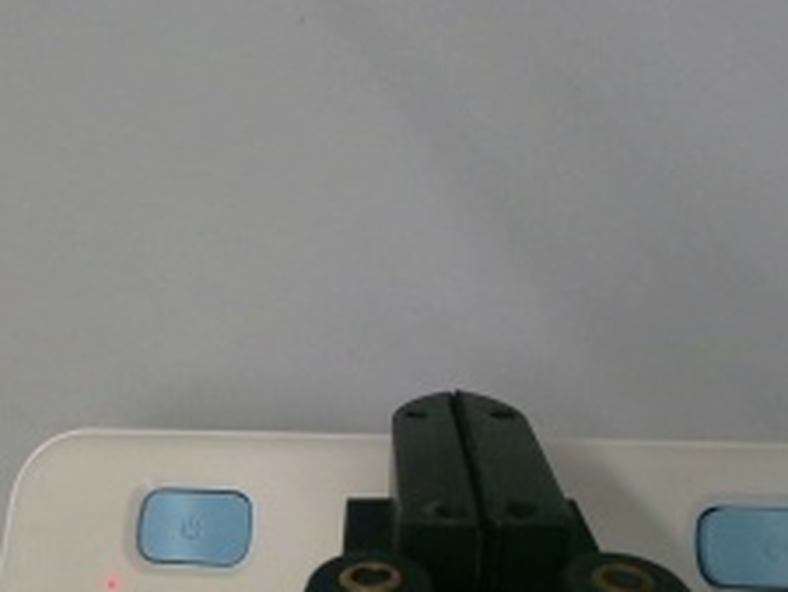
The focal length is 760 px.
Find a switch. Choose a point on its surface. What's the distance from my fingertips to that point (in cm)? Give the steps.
Where the fingertips would meet: at (433, 457), depth ≈ 11.2 cm
Switch: at (194, 527), depth ≈ 11.6 cm
Forward = object depth - fingertip depth = 11.6 - 11.2 = 0.4 cm
Right of the fingertips ≈ -3.6 cm
Down from the fingertips ≈ 1.1 cm
Straight-line distance = √(forward² + right² + down²) = √(0.4² + (-3.6)² + 1.1²) = 3.8 cm
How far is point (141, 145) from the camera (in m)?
0.169
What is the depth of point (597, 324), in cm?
14.5
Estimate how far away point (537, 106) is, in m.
0.158
